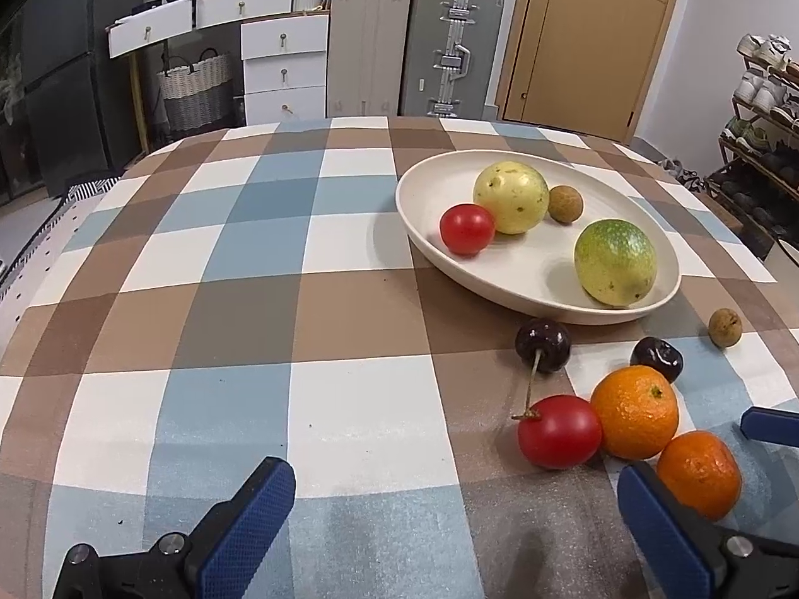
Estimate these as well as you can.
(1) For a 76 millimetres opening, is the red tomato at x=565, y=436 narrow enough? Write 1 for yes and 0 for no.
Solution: 1
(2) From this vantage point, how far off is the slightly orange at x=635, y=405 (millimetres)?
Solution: Roughly 141 millimetres from the viewpoint.
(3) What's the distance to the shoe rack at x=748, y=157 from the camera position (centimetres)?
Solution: The camera is 107.6 centimetres from the shoe rack at x=748, y=157.
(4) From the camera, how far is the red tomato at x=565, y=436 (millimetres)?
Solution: About 136 millimetres.
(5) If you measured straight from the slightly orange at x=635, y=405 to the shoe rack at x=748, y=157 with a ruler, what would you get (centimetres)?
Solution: Around 164.7 centimetres, point to point.
